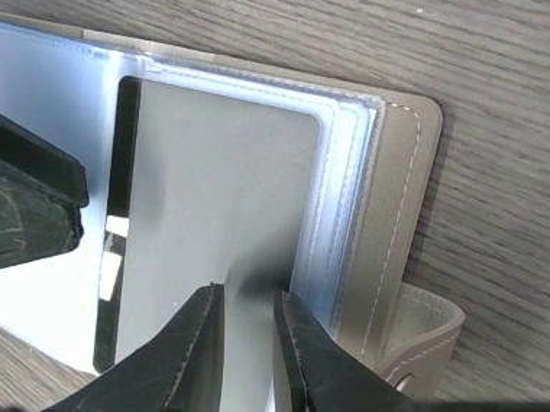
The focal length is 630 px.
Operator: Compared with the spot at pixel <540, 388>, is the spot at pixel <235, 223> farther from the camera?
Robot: Yes
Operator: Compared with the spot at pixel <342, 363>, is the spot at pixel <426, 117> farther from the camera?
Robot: Yes
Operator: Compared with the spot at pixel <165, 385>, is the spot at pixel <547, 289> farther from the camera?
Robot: Yes
